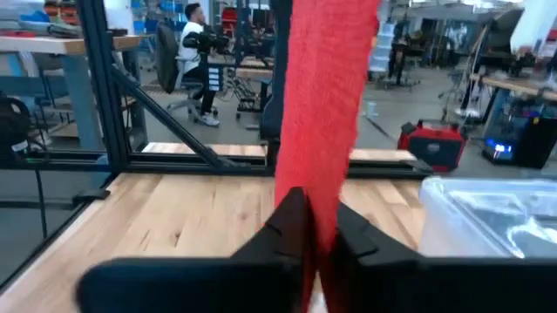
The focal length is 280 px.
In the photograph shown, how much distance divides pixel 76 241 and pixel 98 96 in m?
0.290

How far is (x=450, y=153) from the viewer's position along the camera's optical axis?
2.430 meters

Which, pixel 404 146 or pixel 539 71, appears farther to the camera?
pixel 539 71

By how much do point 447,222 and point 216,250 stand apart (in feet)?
1.038

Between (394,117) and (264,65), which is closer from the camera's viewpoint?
(264,65)

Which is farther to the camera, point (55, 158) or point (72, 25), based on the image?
point (72, 25)

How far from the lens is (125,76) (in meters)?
0.557

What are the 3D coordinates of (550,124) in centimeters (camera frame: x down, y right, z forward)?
(-29.2, 246.9, 253.9)

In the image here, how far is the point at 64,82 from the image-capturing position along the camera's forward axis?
63.55 inches

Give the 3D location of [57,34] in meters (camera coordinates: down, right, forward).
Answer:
(-0.509, -0.924, 1.163)

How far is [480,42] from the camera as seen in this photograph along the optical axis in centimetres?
337.4

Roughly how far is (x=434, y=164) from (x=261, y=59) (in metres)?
1.761

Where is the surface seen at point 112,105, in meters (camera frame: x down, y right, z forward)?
(-0.106, -0.341, 0.577)

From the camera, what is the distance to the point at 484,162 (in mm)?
2764

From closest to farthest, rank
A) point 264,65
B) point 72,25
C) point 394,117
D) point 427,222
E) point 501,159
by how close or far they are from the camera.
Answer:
point 427,222, point 72,25, point 264,65, point 501,159, point 394,117

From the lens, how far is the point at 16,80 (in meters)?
1.644

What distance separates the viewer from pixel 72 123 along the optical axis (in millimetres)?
1567

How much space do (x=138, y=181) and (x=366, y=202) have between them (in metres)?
0.486

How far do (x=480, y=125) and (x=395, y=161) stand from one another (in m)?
3.697

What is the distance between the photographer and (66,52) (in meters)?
1.064

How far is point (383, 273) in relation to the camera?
4.7cm

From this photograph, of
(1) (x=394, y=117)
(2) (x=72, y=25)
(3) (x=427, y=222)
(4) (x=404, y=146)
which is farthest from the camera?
(1) (x=394, y=117)

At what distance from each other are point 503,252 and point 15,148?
0.861 metres
